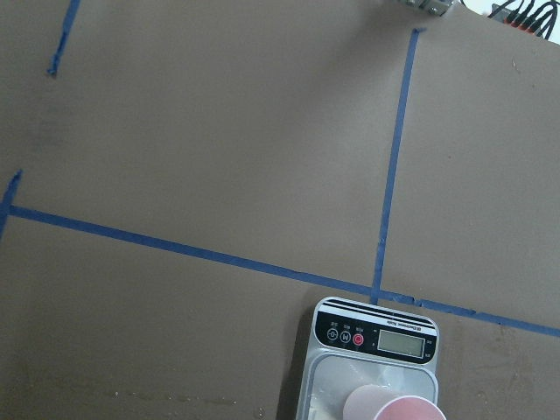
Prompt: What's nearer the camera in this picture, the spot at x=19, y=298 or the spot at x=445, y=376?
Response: spot at x=19, y=298

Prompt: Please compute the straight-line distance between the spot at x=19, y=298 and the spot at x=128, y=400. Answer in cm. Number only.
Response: 14.7

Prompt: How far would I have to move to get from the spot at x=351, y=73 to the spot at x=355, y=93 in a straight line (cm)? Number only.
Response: 2.7

